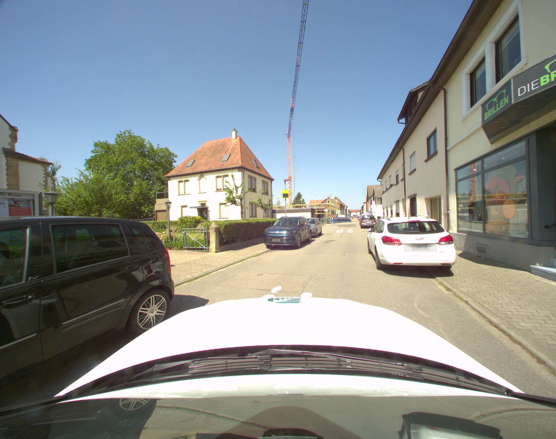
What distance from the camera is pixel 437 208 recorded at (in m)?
11.4

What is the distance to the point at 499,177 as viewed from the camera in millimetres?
6972

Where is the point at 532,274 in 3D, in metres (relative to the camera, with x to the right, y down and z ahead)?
(5.64, 1.26, 4.68)

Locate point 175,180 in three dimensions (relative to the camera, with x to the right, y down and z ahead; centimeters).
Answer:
(-1472, -522, 2879)

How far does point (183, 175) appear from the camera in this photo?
28.1 meters

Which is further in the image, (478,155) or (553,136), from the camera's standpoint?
(478,155)

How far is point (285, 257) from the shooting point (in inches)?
326

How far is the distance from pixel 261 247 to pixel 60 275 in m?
9.01

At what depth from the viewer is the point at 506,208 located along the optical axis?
6043 mm

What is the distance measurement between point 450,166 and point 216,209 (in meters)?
23.6

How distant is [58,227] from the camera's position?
2.16 meters

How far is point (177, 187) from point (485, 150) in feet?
100

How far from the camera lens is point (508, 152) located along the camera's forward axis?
6.29 m

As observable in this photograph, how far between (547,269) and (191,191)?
29864mm

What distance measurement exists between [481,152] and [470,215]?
296 centimetres

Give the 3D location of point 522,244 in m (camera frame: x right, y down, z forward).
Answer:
(5.83, 0.64, 5.04)

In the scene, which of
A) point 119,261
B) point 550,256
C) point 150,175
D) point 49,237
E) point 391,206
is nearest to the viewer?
point 49,237

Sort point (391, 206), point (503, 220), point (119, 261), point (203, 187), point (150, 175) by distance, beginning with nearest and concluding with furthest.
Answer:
point (119, 261) → point (503, 220) → point (391, 206) → point (203, 187) → point (150, 175)

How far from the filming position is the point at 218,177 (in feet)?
87.3

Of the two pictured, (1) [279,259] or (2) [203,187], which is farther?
(2) [203,187]

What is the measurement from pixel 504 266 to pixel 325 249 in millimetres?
5766

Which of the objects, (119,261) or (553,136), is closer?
(119,261)

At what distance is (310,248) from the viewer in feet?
35.0
